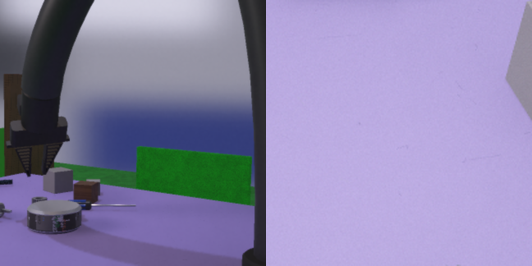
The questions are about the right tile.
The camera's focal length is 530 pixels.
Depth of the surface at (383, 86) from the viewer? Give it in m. Approximately 0.255 m
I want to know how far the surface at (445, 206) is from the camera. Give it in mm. Approximately 213 mm
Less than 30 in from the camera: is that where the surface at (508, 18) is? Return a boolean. True
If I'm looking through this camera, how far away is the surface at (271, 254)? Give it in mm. Approximately 195 mm
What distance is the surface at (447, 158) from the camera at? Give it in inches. Approximately 9.0 in
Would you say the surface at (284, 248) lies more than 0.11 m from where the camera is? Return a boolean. True
